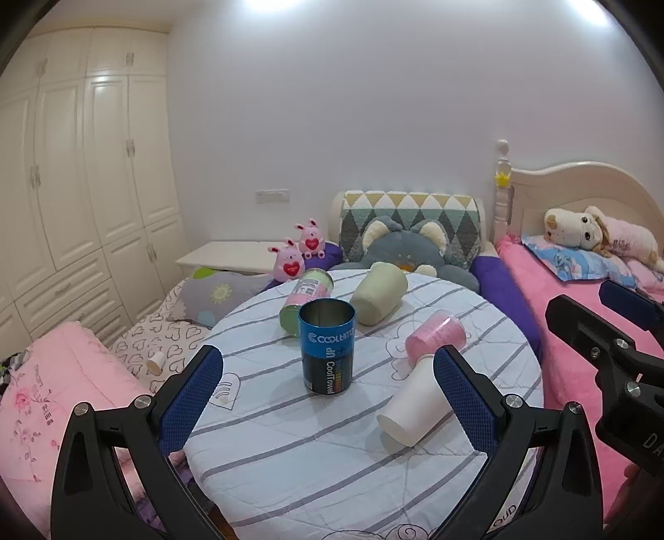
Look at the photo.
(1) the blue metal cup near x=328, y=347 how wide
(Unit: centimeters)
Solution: 5.8 cm
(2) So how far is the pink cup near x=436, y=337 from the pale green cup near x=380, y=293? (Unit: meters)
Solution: 0.127 m
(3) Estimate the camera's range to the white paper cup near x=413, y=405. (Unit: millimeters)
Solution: 209 mm
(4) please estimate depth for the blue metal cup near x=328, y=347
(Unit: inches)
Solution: 10.1 in
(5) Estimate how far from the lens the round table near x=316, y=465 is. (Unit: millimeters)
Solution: 201 mm
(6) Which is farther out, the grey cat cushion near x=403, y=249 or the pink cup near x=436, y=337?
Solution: the grey cat cushion
